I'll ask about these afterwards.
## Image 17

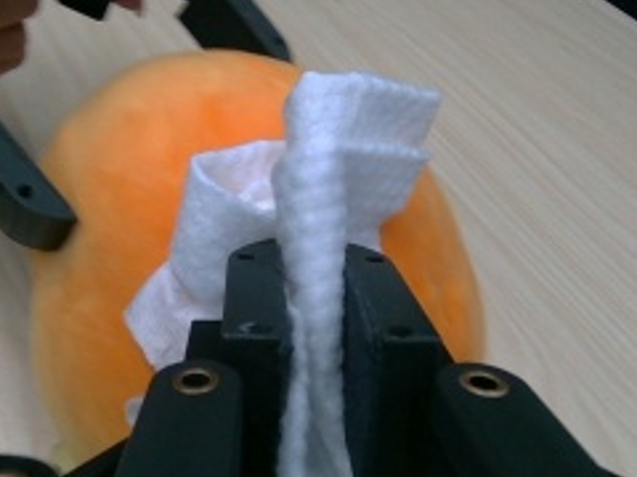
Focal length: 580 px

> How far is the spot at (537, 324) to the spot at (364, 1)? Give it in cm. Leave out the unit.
26.7
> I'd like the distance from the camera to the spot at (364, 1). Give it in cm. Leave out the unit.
41.9
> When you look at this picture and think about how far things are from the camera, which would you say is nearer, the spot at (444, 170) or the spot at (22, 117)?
spot at (22, 117)
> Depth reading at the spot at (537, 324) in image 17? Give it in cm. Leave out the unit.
26.0
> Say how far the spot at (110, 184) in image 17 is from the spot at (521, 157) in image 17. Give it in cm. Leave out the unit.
27.9
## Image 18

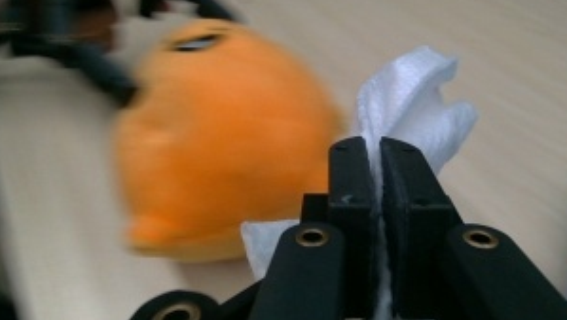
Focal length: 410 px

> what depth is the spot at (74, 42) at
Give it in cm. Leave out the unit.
23.1
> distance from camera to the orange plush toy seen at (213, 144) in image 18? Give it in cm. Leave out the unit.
17.5
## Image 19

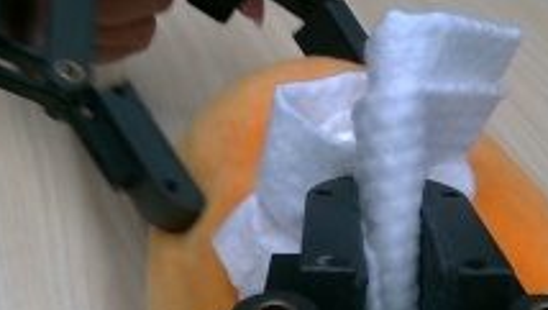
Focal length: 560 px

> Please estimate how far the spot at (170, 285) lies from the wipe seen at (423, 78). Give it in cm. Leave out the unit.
6.7
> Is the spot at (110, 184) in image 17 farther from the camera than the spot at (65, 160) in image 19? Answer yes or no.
No
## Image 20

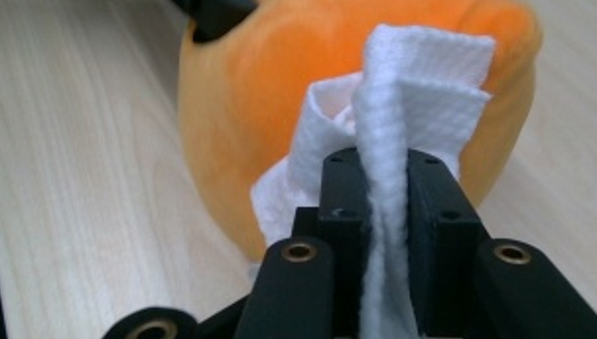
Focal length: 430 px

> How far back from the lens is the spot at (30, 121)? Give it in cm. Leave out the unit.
21.4
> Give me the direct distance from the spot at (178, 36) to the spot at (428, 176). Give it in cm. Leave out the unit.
20.6
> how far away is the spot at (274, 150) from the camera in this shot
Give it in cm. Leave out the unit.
11.3
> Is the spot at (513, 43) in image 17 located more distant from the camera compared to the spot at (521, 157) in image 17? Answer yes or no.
Yes
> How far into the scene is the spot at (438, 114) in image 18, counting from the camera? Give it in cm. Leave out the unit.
12.3
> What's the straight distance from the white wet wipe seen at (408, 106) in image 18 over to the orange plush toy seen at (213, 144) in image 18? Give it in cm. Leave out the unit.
9.1
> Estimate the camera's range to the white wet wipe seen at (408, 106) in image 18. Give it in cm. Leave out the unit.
11.1
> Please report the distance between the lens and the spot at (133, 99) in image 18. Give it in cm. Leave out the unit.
21.9
